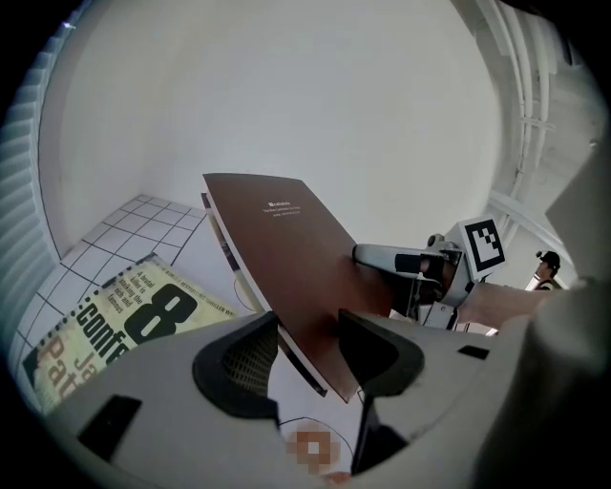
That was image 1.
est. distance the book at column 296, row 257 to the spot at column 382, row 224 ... 63 centimetres
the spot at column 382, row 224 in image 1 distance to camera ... 62 centimetres
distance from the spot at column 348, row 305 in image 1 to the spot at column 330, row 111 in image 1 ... 48 centimetres
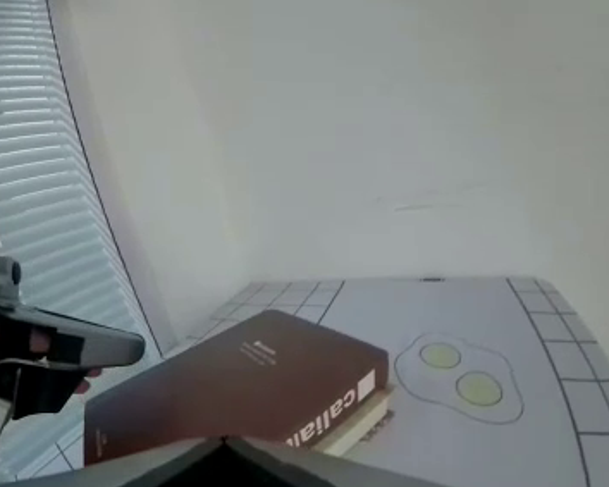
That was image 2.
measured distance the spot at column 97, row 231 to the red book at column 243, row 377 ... 34 centimetres
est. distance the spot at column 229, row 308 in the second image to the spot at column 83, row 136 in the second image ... 41 centimetres
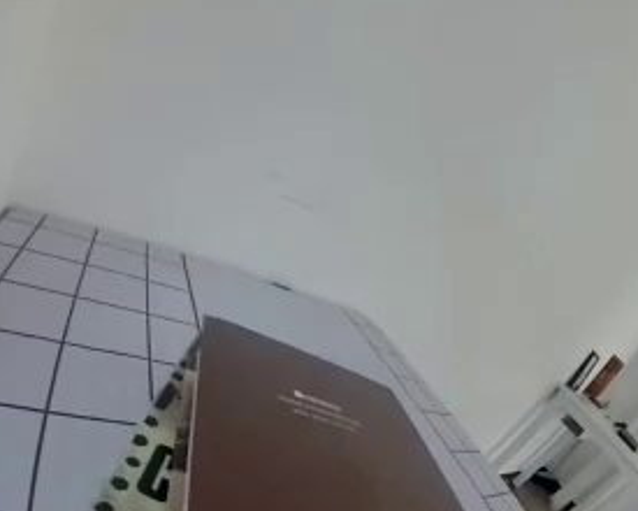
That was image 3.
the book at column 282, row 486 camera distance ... 9 centimetres
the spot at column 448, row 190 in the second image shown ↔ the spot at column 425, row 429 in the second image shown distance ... 38 centimetres
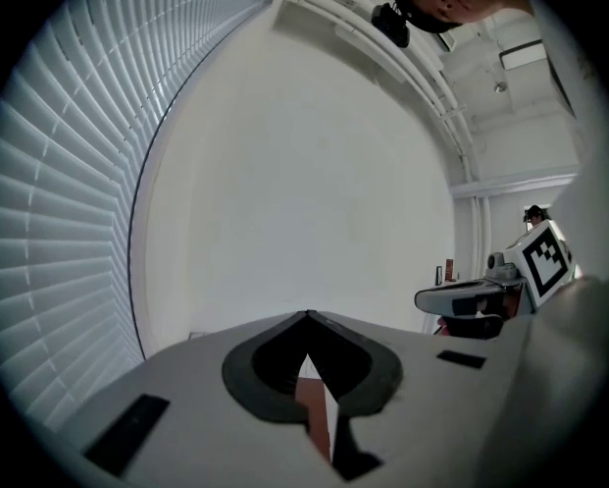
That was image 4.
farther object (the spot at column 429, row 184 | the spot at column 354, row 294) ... the spot at column 429, row 184
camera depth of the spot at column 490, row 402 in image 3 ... 111 centimetres
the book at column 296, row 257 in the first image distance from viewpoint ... 11 centimetres
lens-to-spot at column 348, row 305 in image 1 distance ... 11 centimetres
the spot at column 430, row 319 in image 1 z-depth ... 13 centimetres
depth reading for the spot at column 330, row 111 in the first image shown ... 32 centimetres
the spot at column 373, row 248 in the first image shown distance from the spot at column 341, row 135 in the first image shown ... 39 centimetres
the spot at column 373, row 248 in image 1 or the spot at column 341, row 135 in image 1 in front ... the spot at column 373, row 248 in image 1
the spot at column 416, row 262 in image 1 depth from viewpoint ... 13 centimetres
